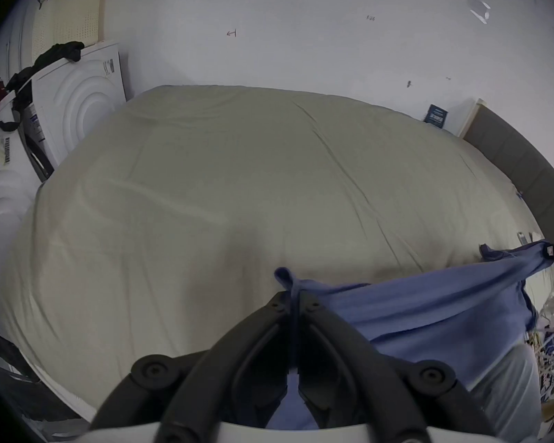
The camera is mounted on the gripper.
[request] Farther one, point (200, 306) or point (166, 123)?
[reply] point (166, 123)
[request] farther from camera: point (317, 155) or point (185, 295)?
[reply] point (317, 155)
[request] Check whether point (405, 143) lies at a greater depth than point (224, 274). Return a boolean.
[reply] true
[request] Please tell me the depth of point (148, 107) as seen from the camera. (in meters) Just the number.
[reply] 0.545
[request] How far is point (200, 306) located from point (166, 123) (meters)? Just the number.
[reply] 0.511
